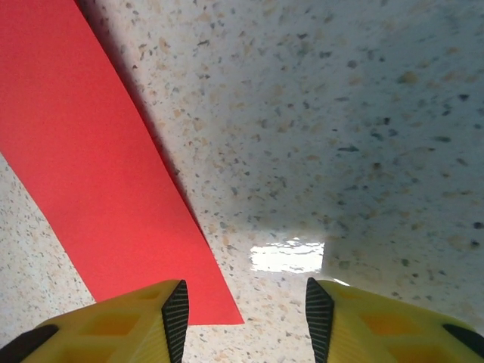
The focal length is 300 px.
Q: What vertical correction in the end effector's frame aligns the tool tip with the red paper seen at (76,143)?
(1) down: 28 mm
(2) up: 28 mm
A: (2)
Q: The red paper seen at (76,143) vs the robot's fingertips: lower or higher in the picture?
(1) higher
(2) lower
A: (1)
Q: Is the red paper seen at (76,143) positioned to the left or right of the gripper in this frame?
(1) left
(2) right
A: (1)
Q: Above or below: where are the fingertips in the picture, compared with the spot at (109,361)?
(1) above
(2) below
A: (1)
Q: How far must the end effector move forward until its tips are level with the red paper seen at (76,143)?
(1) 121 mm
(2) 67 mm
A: (2)
